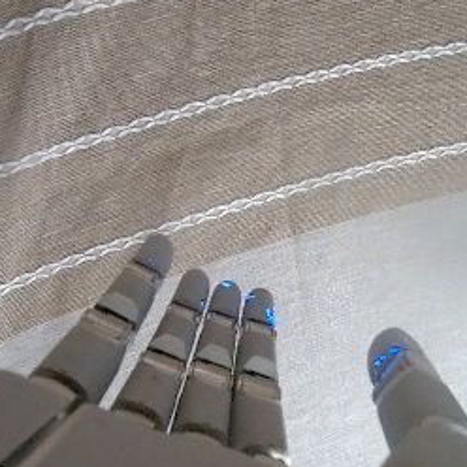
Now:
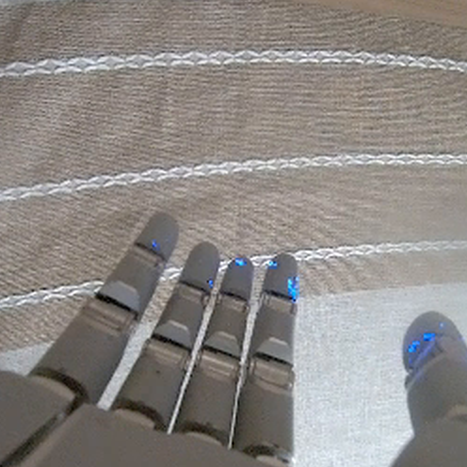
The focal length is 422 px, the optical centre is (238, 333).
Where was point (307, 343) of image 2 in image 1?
[363, 266]
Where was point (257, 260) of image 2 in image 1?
[305, 185]
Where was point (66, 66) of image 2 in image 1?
[93, 5]
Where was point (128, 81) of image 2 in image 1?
[157, 10]
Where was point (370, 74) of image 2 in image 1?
out of view
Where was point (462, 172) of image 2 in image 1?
out of view
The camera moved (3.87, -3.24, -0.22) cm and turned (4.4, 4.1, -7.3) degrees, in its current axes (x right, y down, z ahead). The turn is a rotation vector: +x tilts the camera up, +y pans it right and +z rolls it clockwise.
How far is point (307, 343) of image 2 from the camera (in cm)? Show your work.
In image 1: (363, 266)
Lens distortion: small, but non-square pixels can throw off triangulation
Estimated depth ≈ 57.8 cm
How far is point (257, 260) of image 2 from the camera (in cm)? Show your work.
In image 1: (305, 185)
Lens distortion: small, but non-square pixels can throw off triangulation
Estimated depth ≈ 53.0 cm
